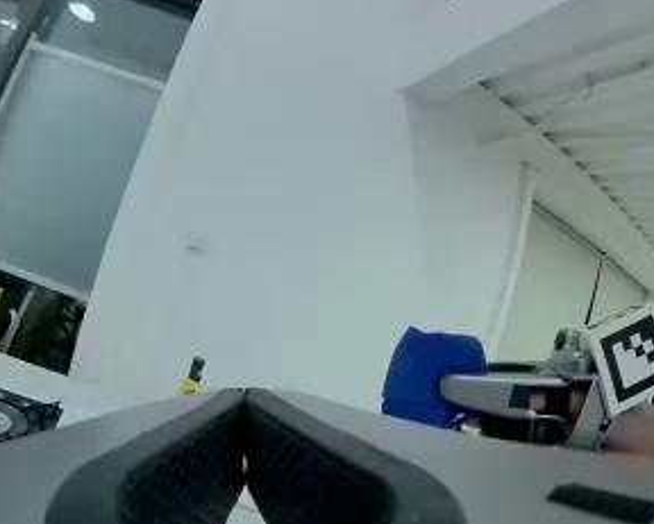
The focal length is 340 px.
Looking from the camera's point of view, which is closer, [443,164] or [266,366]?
[266,366]

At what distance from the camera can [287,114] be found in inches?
60.42

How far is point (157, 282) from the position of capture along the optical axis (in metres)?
1.342

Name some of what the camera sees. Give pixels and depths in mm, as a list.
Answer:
- cloth (432, 373): 305 mm

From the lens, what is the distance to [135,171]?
1.254m

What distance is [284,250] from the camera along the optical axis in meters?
1.577

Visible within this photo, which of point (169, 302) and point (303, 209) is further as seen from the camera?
point (303, 209)

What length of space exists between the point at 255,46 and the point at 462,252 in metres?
1.613

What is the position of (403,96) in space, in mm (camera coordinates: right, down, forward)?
(453, -904, 1812)

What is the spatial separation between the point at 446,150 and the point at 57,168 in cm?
216.9

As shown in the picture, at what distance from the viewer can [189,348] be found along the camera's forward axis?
1.420 metres

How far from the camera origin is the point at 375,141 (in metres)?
1.753

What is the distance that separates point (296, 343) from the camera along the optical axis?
5.355 ft

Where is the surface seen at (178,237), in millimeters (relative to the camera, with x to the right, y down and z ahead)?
(-631, -101, 1368)

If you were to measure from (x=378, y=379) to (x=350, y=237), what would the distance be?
783 millimetres

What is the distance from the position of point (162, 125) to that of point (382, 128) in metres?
1.122

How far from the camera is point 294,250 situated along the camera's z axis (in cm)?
159.5

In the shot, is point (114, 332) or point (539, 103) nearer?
point (114, 332)
